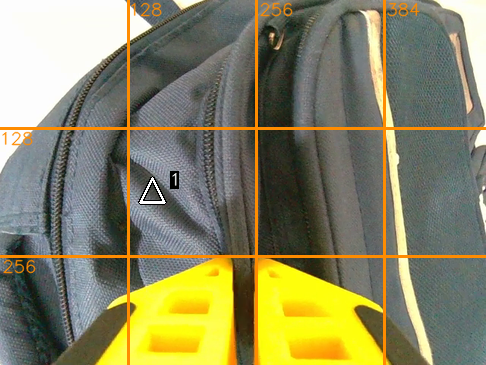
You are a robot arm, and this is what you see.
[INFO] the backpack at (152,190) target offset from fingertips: Left by 1.2 inches, up by 0.8 inches and forward by 0.6 inches.
